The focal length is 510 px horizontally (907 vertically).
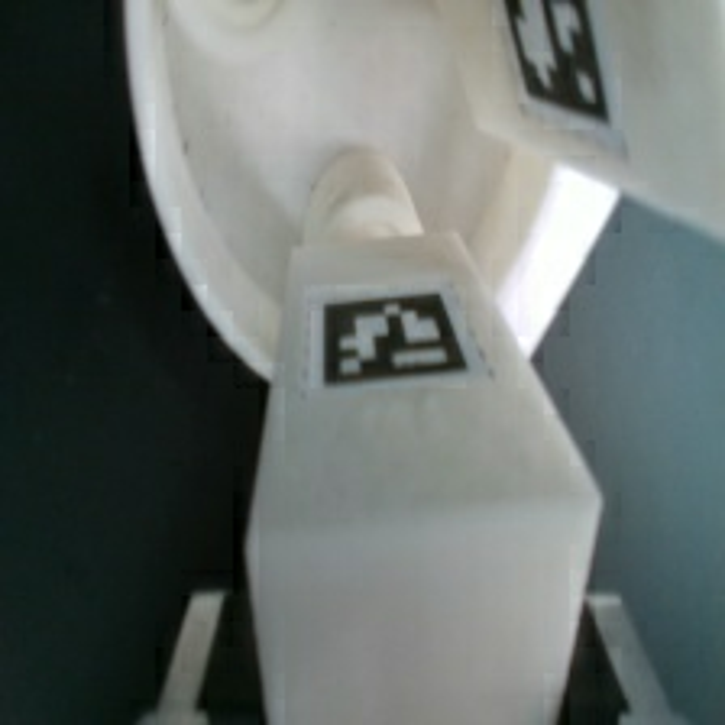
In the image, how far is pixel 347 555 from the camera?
56 millimetres

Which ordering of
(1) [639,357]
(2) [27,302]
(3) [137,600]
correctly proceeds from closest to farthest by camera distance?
(2) [27,302] → (3) [137,600] → (1) [639,357]

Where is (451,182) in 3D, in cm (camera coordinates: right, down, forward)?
(2.7, -3.1, 16.3)

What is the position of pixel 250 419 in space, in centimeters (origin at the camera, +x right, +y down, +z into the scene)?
(-3.6, 1.1, 15.9)

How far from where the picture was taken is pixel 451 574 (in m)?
0.058

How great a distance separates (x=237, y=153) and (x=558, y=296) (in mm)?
96

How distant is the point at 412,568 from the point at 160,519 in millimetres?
120

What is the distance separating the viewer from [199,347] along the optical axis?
5.95 inches

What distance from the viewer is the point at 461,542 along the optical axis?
0.057 metres

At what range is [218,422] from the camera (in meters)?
0.156

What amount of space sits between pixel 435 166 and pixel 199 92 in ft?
0.233

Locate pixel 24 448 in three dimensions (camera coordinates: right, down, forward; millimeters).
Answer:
(-94, 14, 140)

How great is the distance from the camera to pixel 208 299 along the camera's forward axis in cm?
12.9

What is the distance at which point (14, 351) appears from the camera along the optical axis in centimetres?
13.6

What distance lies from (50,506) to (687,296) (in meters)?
0.234

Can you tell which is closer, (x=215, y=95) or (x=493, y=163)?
(x=215, y=95)

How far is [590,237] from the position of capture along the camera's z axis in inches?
6.02

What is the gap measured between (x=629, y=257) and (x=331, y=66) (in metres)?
0.126

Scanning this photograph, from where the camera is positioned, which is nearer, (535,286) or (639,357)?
(535,286)

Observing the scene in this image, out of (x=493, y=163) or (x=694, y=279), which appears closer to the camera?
(x=493, y=163)

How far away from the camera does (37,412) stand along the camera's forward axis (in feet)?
0.459

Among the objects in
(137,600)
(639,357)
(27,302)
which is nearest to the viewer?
(27,302)

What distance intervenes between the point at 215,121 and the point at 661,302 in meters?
0.176
